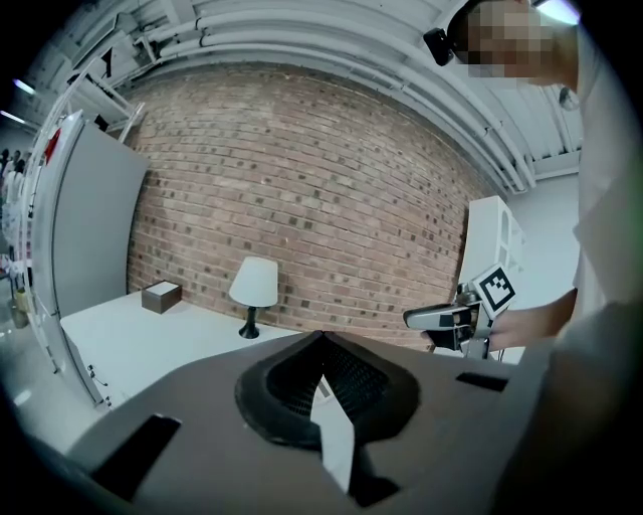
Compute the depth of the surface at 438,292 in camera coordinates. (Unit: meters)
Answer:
0.955 meters
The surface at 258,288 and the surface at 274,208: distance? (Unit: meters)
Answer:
0.406 meters
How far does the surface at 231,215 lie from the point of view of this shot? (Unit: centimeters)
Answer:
69.7 centimeters
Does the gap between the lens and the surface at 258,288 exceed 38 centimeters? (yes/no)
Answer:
yes
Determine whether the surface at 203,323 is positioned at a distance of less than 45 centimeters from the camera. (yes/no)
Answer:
no
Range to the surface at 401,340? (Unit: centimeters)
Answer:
92.6 centimeters
